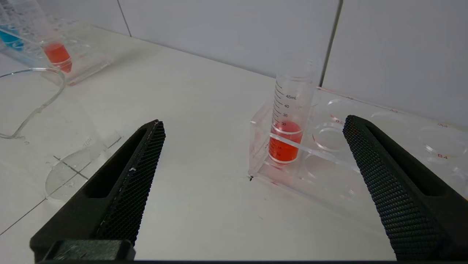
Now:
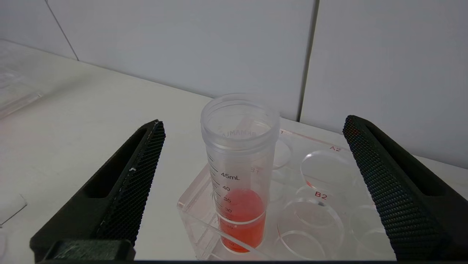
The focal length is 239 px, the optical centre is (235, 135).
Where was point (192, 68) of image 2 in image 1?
[234, 44]
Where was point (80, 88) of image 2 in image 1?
[138, 58]
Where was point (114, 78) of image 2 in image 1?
[164, 52]
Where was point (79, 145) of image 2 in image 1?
[148, 100]
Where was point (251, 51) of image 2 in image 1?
[285, 30]
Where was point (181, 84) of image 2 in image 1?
[222, 57]
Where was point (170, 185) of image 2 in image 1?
[223, 128]
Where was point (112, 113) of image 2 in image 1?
[169, 78]
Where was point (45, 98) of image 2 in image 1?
[111, 66]
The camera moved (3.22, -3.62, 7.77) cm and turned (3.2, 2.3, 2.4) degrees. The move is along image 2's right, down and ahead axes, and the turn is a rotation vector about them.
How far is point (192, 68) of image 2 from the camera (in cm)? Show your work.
In image 1: (234, 44)
Lens distortion: small
Without the rotation = (234, 44) rotated by (-3.2, -2.3, -2.4) degrees = (221, 59)
Shift in x = 221 - 192 = 29 px
Pixels from centre = 221 - 235 = -14 px
Depth = (focal length * move right - pixels from centre * move ahead) / shift = (239 * 3.22 - (-14) * 7.77) / 29 = (769.58 - (-108.78)) / 29 = 878.36 / 29 = 30.3 cm
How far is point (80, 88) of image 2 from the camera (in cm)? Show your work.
In image 1: (138, 58)
Lens distortion: small
Without the rotation = (138, 58) rotated by (-3.2, -2.3, -2.4) degrees = (125, 76)
Shift in x = 125 - 80 = 45 px
Pixels from centre = 125 - 235 = -110 px
Depth = (focal length * move right - pixels from centre * move ahead) / shift = (239 * 3.22 - (-110) * 7.77) / 45 = (769.58 - (-854.7)) / 45 = 1624.28 / 45 = 36.1 cm
